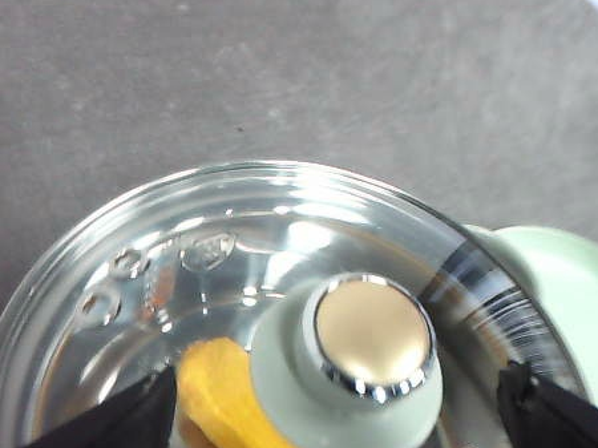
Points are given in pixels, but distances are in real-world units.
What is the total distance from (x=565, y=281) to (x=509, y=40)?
359 millimetres

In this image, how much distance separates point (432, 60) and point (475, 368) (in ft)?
1.46

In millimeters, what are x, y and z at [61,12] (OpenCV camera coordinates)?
(-210, -188, 570)

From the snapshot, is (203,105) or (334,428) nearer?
(334,428)

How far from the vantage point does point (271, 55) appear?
60.3 centimetres

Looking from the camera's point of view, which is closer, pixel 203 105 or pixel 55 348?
pixel 55 348

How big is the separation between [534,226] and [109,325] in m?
0.40

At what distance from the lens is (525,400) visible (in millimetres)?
111

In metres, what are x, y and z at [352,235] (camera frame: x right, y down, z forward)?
(0.028, 0.006, 0.316)

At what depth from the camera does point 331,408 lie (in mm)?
199

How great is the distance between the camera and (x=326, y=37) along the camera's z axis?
64.3cm

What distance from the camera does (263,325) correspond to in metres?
0.22

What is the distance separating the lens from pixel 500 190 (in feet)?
1.82

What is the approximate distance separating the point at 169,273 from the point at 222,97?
0.920ft

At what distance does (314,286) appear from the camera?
207 mm

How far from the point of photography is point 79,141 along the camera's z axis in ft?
1.57

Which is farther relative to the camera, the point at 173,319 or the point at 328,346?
the point at 173,319

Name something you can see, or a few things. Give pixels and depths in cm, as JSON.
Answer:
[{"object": "lid", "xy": [237, 287], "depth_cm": 32.9}]
